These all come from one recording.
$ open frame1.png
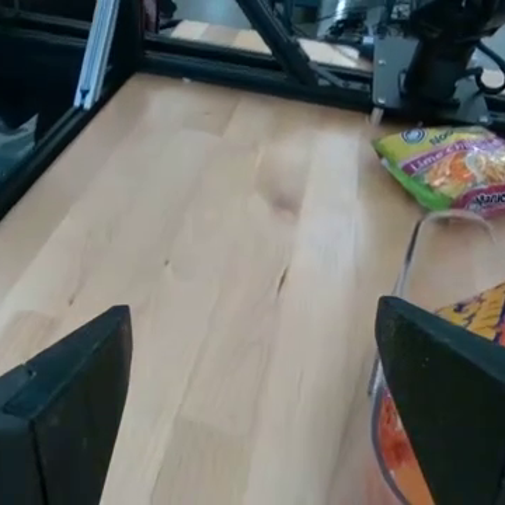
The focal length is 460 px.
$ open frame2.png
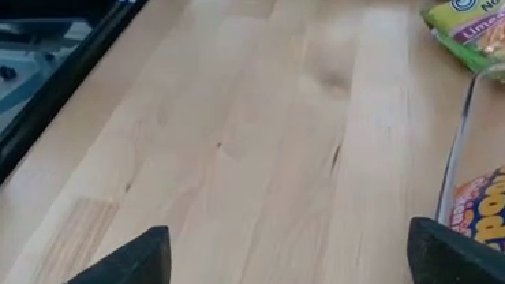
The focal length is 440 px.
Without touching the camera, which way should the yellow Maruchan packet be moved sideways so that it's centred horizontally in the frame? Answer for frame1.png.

left

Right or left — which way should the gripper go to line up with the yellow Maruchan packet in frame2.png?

right

